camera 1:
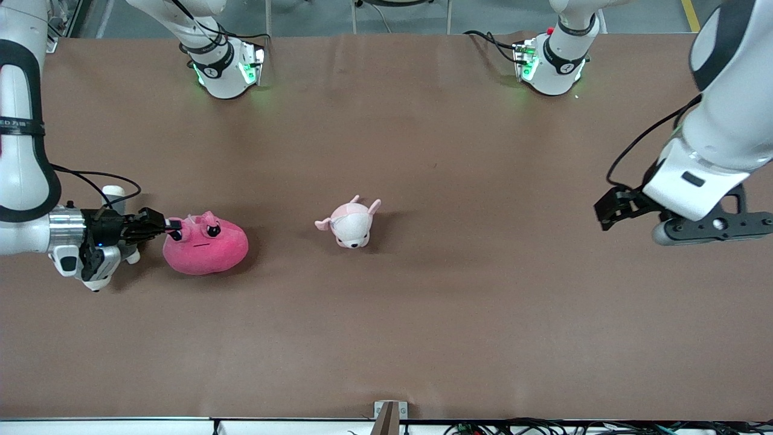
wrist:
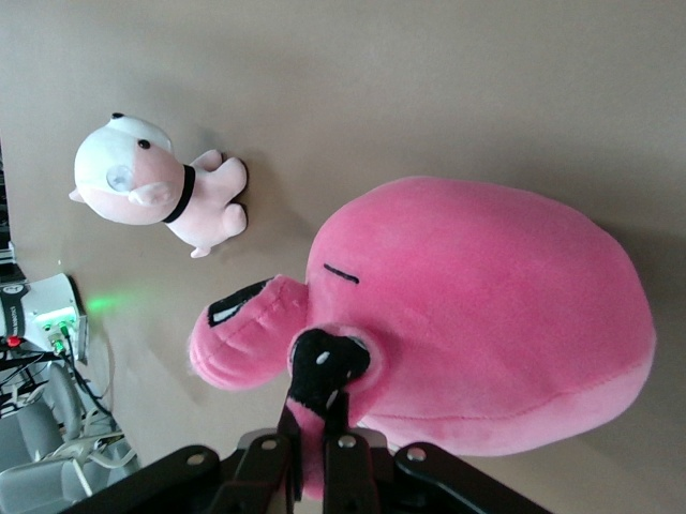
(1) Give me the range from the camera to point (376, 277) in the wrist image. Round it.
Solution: The camera is 7 in from point (376, 277) in the wrist image.
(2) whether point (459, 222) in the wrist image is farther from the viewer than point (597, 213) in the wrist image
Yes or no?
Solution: No.
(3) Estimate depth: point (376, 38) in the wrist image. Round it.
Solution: Its depth is about 14 in.
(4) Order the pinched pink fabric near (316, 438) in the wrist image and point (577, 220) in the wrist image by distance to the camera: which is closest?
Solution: The nearer one is the pinched pink fabric near (316, 438) in the wrist image.
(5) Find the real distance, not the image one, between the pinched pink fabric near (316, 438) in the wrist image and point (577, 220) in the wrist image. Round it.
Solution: Straight line: 6 in.
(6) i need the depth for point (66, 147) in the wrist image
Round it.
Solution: Roughly 37 in.
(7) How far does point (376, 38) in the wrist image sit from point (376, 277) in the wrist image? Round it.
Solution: Roughly 11 in.
